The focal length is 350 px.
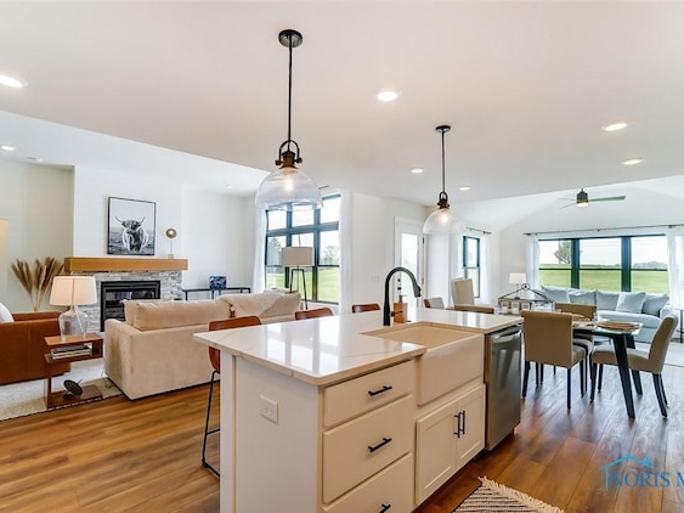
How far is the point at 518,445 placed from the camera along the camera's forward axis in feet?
8.23

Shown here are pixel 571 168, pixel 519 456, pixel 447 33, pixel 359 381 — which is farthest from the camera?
pixel 571 168

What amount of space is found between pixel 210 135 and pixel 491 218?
654 cm

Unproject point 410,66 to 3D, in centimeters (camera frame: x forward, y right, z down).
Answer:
(197, 38, -106)

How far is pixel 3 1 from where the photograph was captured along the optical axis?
152 cm

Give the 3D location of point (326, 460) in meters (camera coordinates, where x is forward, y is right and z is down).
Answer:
(1.27, -0.06, 0.73)

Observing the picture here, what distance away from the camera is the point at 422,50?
1.82 meters

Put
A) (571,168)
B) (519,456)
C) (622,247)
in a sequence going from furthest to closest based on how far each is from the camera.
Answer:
(622,247)
(571,168)
(519,456)

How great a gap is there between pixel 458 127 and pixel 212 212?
6439 mm

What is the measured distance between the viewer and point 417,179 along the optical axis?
4.66 meters

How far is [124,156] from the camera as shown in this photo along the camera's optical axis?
530 centimetres

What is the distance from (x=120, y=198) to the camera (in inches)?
247

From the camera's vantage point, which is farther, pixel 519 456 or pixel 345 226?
pixel 345 226

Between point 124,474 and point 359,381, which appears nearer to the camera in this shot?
point 359,381

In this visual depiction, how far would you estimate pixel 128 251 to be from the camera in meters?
6.39

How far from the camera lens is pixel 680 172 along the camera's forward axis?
4.02 m

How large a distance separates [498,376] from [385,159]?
241 cm

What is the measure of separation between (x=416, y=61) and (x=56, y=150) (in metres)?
5.44

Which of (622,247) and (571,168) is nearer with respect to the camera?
(571,168)

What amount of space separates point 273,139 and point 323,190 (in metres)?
3.12

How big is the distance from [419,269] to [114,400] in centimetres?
511

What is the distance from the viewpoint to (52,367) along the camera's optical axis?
3.41 metres

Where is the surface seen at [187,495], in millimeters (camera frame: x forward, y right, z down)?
(1953, -853, 1320)
